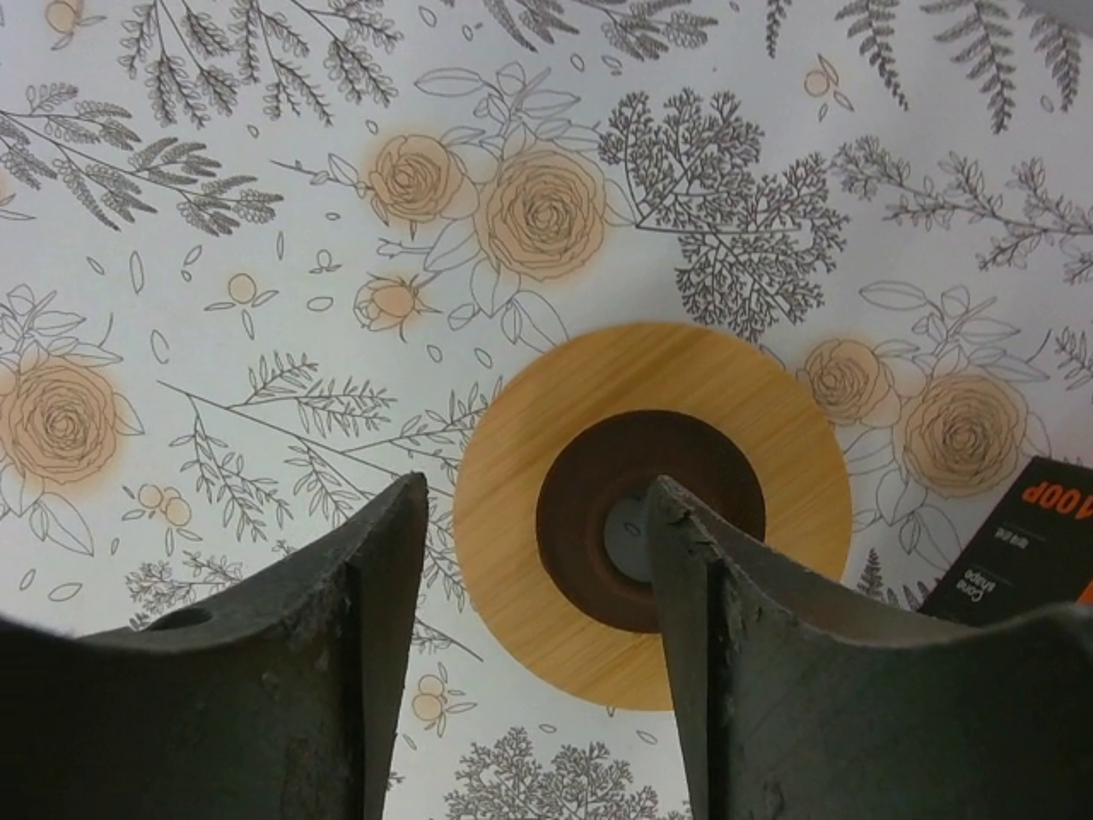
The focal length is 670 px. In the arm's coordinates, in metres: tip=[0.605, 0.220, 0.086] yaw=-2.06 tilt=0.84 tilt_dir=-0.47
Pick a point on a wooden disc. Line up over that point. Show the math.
Wooden disc: pixel (704, 374)
Spot straight below the gripper: (538, 462)
Gap right in the image ≈ 0.049 m
Gap up in the image ≈ 0.026 m
Image right, in the arm's axes = (cos(yaw), sin(yaw)) = (cos(-2.06), sin(-2.06)) = (-0.470, -0.883)
Image up, in the arm's axes = (-sin(yaw), cos(yaw)) = (0.883, -0.470)
Move = gap right × image right + gap up × image up = 0.049 × (-0.470, -0.883) + 0.026 × (0.883, -0.470) = (0.000, -0.055) m
Target = tip + move = (0.605, 0.220) + (0.000, -0.055) = (0.605, 0.165) m
Distance to move = √(0.000² + (-0.055)²) = 0.055 m
Lined up before moving (within 0.02 m)? 0.055 ≥ 0.02, so no
